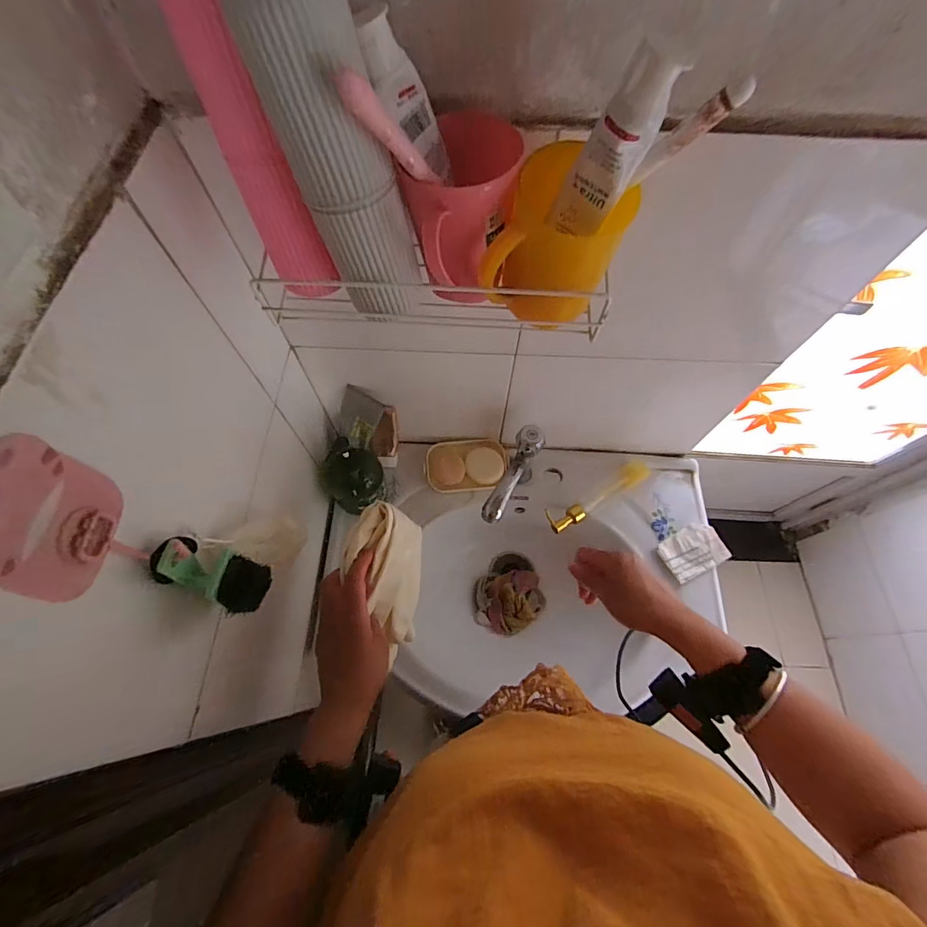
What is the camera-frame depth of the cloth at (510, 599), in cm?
73.9
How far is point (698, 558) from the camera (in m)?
0.675
